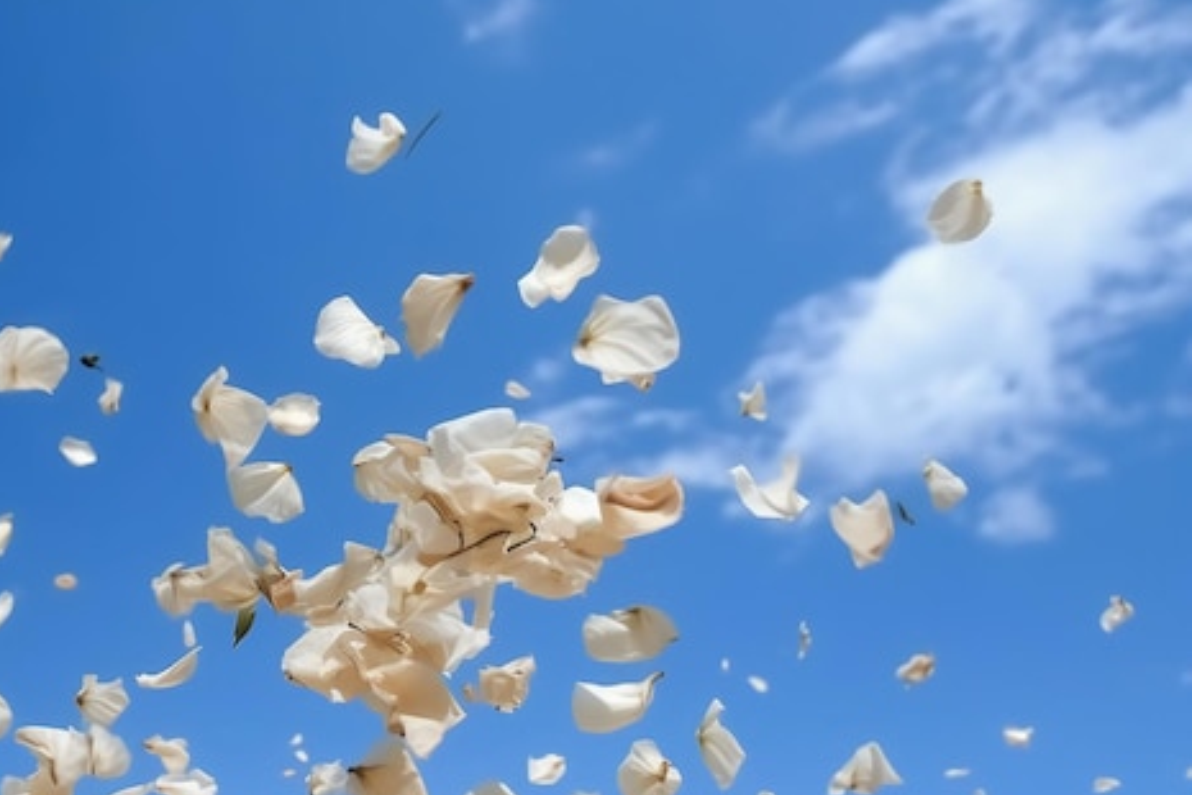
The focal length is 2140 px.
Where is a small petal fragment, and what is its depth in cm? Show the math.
Position in the image: (629, 339)
Edge pixels: (575, 344), (678, 337)
Size in pixels = √((678 − 575)² + (344 − 337)²) = 103 px
Actual size ≈ 4.3 cm
Depth = focal length × actual size / size in pixels = 2140 × 4.3 / 103 = 89.3 cm
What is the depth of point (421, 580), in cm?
79.7
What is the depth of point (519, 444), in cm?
81.5
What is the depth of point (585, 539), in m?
0.81
